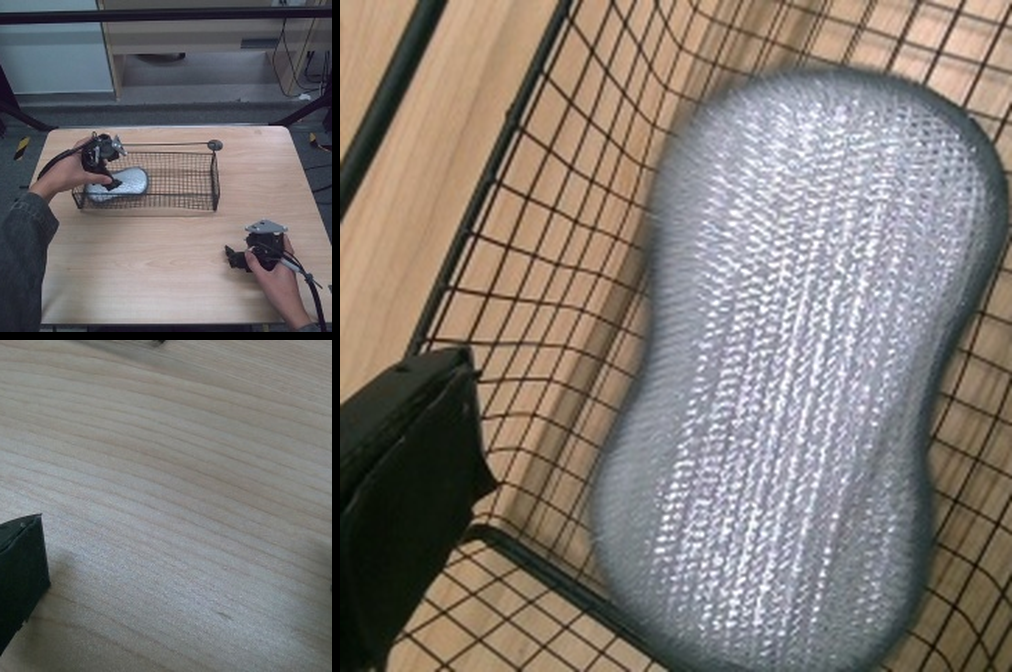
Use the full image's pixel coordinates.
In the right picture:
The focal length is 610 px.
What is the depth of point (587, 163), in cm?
21.2
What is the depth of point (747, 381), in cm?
16.5
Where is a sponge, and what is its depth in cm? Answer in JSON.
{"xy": [806, 379], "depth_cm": 16.2}
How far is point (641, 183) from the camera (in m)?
0.206
